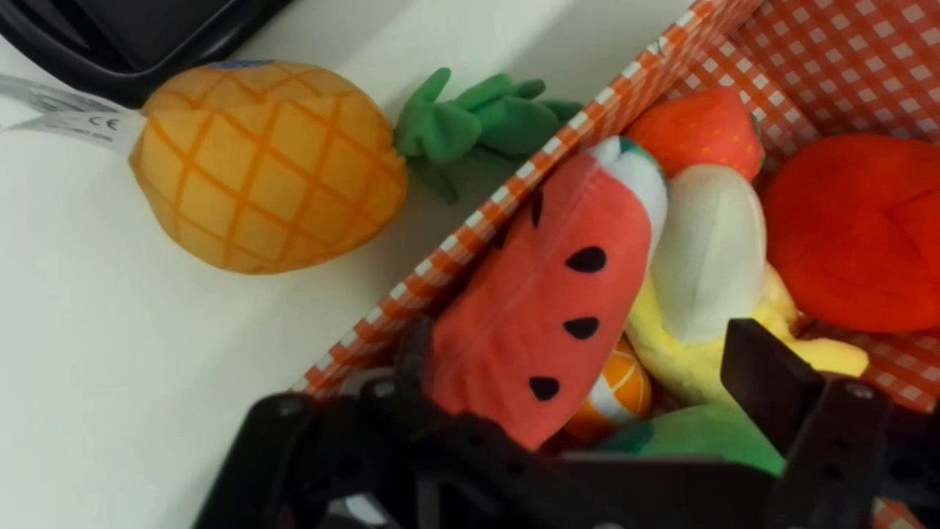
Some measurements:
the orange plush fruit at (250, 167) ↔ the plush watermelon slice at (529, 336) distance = 10.5 centimeters.
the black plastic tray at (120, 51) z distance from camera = 24.8 centimeters.
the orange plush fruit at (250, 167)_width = 8.7 centimeters.
